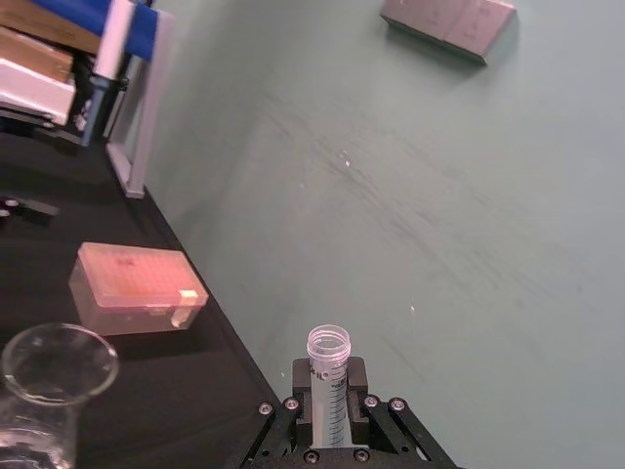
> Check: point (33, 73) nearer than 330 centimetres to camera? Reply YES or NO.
YES
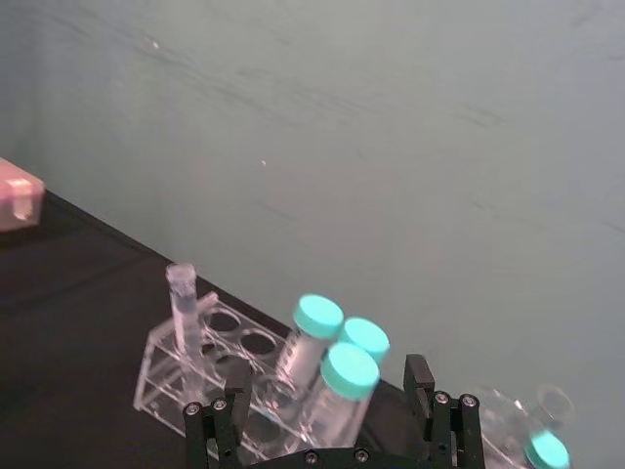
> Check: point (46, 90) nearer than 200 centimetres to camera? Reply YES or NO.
YES
